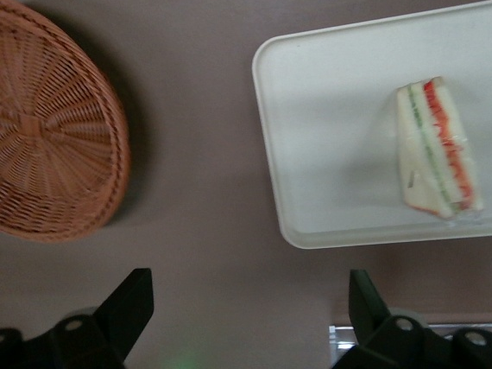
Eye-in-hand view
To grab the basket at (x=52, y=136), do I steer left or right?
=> left
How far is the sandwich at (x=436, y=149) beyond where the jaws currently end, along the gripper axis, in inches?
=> 6.7 inches
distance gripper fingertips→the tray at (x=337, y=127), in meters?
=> 0.257 meters
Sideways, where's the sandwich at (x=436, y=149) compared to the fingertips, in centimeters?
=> 16.6 centimeters right
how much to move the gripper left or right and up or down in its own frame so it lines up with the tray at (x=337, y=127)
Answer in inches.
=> 3.2 inches right and 2.3 inches up
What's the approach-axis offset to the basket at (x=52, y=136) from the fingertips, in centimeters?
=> 27.2 centimeters
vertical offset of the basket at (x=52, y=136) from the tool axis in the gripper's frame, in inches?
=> 1.8 inches up
